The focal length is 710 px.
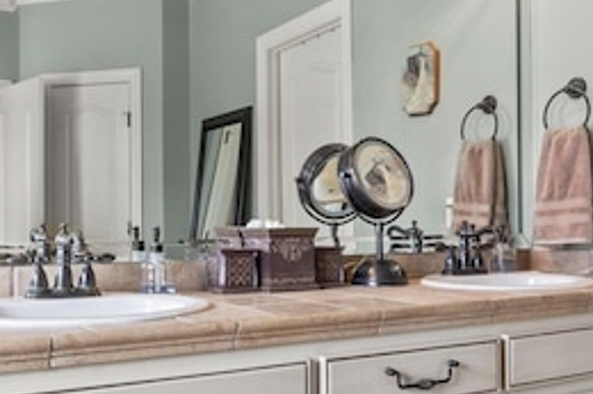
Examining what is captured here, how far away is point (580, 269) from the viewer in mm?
2205

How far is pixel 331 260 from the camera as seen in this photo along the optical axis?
71.9 inches

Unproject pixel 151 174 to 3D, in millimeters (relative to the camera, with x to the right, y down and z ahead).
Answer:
(-360, -56, 1737)

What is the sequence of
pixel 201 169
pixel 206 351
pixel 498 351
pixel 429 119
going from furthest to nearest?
pixel 429 119
pixel 201 169
pixel 498 351
pixel 206 351

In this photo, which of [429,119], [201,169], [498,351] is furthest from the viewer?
[429,119]

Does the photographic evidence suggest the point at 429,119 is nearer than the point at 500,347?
No

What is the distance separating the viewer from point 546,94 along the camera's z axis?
2354 millimetres

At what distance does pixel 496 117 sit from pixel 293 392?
1423 mm

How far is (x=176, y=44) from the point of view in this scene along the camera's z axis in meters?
1.78

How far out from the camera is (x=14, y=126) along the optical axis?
1563 millimetres

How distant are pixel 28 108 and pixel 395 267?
983mm

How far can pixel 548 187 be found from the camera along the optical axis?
2204 millimetres

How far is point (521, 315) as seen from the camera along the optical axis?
60.1 inches

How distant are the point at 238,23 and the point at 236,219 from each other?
1.70ft

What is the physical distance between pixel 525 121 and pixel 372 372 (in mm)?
1368

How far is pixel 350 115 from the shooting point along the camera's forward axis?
2040 mm

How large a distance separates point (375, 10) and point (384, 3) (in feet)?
0.14

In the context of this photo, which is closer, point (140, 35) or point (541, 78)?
point (140, 35)

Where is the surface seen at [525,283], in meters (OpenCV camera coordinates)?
(0.65, 0.25, 2.09)

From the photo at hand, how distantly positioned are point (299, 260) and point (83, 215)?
0.53m

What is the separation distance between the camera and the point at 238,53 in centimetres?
188

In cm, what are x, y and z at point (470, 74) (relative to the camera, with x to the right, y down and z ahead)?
(54, -39, 230)
